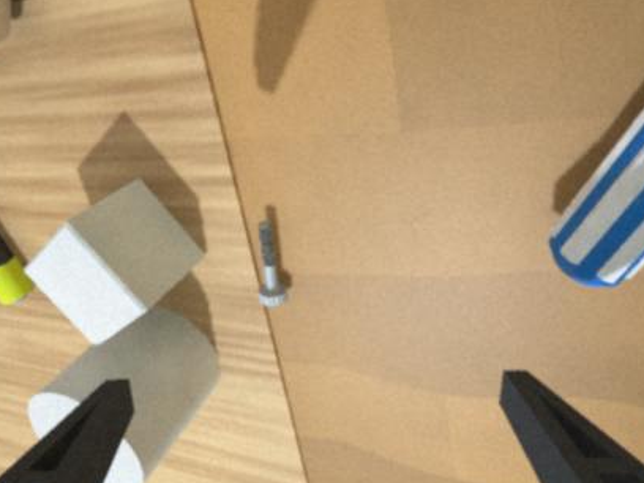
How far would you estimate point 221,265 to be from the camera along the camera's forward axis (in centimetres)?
17.9

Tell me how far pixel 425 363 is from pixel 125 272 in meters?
0.10

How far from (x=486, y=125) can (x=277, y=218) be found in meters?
0.07

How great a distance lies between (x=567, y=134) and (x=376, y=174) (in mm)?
47

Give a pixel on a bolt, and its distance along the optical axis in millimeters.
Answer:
(272,286), 168 millimeters

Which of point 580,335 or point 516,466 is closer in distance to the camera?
point 580,335

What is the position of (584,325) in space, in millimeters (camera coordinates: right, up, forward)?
(71, -23, 142)

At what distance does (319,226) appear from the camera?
158 millimetres

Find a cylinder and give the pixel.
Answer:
(160,389)

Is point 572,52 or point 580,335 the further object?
point 580,335

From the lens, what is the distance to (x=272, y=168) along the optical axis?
0.505ft

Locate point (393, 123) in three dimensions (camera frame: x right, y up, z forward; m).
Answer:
(0.018, 0.030, 0.134)

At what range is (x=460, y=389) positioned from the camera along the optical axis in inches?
6.65

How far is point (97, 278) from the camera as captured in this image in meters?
0.15

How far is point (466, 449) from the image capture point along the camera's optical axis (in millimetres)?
181

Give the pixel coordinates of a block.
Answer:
[114, 261]

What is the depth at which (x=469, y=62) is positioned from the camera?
120 millimetres

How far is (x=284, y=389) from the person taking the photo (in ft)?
0.66

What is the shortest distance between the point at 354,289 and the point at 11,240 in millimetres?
153

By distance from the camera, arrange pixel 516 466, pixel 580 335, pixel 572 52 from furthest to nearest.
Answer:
pixel 516 466, pixel 580 335, pixel 572 52
